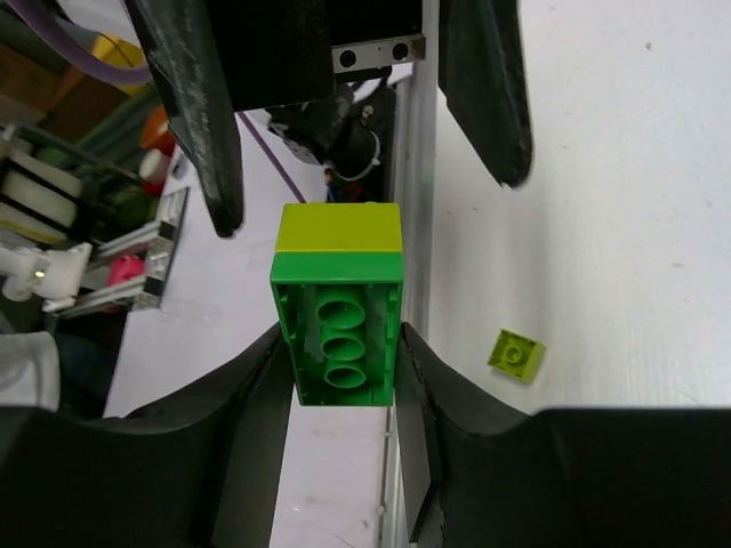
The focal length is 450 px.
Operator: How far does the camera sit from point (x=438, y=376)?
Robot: About 9.6 cm
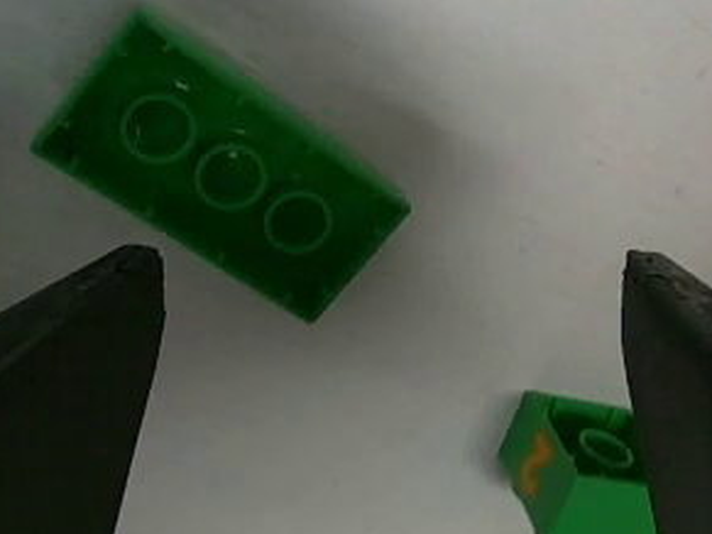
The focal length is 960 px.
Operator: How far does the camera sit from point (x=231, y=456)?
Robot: About 22.3 cm
